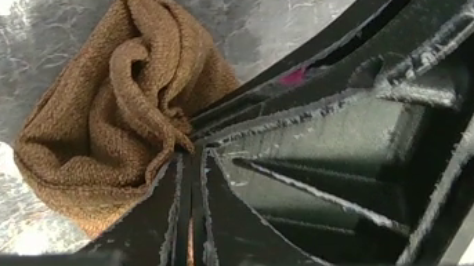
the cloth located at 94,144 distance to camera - 146 mm
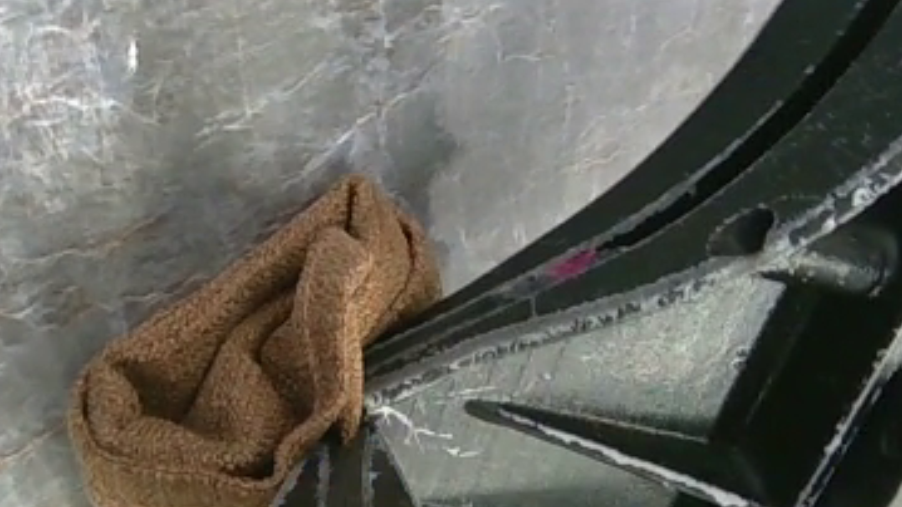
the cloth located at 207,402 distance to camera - 146 mm
